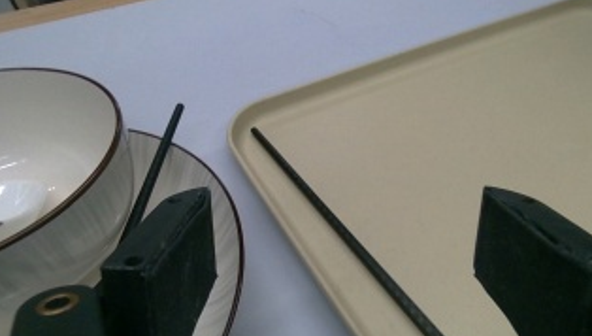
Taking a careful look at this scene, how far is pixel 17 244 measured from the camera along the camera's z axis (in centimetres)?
12.1

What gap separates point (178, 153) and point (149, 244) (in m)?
0.139

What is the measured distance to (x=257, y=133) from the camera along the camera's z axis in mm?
253

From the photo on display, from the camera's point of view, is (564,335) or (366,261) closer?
(564,335)

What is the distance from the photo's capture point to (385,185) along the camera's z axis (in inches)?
8.92

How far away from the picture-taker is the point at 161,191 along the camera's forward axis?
214 millimetres

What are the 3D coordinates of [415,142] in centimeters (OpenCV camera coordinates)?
(7.4, -1.5, 25.1)

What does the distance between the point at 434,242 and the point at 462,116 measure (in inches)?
4.24

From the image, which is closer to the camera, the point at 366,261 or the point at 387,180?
the point at 366,261

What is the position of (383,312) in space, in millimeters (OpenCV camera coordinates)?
(38, 63, 174)

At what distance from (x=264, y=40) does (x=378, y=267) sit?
0.226 metres

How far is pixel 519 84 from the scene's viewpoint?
294 mm

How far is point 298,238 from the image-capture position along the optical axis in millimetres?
201

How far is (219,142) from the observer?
25.6 centimetres

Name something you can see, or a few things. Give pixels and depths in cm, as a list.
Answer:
- tray (566,106): 27.5 cm
- glossy dark-rimmed bowl (19,153): 19.7 cm
- ribbed plate (227,248): 17.5 cm

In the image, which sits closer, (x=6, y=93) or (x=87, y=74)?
(x=6, y=93)

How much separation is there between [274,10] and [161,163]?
0.240 meters

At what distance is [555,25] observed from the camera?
35.5 centimetres
